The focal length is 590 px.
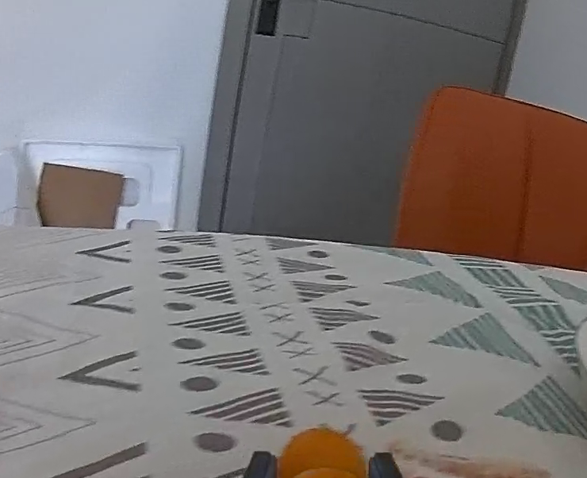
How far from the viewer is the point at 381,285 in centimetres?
45.4

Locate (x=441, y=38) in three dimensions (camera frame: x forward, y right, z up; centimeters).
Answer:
(166.4, 42.9, 61.0)

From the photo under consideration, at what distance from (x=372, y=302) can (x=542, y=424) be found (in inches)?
6.08

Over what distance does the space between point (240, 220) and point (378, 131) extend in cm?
48.4

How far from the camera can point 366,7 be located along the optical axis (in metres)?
1.595

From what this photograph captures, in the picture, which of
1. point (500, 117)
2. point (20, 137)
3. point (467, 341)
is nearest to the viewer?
point (467, 341)

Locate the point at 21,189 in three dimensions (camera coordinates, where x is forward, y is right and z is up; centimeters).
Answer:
(144.3, -71.6, 14.9)

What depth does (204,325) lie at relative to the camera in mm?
358

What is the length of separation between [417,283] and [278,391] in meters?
0.208

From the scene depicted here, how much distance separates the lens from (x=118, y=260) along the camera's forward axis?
430mm

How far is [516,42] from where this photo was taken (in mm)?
1694

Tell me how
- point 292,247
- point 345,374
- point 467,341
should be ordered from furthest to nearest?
point 292,247 → point 467,341 → point 345,374

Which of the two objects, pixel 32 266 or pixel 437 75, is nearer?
pixel 32 266

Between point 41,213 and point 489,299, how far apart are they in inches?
55.53

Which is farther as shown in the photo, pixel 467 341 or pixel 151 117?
pixel 151 117

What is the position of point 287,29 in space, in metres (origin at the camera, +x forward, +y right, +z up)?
(1.580, -0.022, 0.586)

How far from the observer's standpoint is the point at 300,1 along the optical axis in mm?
1557

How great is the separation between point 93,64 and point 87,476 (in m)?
1.500

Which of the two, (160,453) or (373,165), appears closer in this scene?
(160,453)

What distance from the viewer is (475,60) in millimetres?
1705

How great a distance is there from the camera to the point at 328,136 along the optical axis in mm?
1708

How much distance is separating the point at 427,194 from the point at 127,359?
0.511m

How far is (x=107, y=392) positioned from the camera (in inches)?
10.91
